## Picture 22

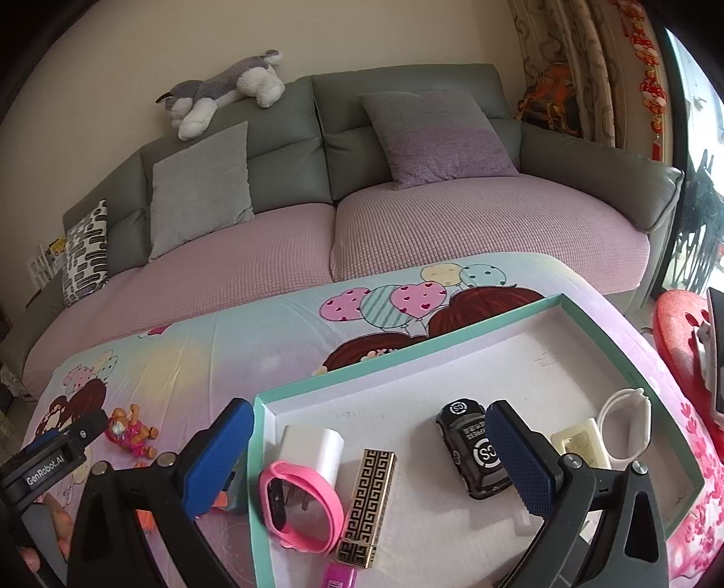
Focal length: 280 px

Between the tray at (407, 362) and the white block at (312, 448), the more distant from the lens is the tray.
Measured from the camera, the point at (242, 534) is 5.5 inches away.
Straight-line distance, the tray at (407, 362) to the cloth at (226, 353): 8.2 inches.
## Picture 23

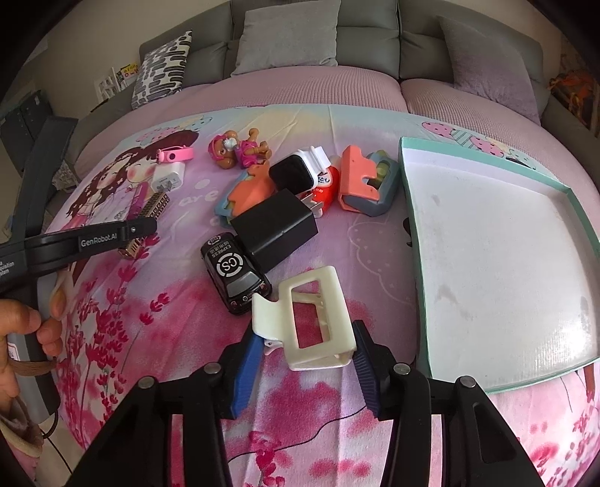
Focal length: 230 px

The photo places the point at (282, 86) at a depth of 17.6 inches.
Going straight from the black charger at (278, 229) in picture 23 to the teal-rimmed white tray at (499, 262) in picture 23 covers 7.1 inches.
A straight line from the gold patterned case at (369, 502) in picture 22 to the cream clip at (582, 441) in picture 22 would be 5.4 inches long.
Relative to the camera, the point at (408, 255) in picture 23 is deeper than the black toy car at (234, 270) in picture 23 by 1.0 inches.
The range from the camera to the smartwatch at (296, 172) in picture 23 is 6.7 inches.
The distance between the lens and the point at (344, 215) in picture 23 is 7.3 inches.
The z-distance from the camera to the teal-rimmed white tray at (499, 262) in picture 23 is 5.5 inches.
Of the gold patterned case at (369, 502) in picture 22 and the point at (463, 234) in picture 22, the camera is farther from the point at (463, 234) in picture 22.
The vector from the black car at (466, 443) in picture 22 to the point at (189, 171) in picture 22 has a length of 38.9 inches.
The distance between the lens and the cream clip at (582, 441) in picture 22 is 4.7 inches.
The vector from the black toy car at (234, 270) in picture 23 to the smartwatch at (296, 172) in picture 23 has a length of 3.6 inches.
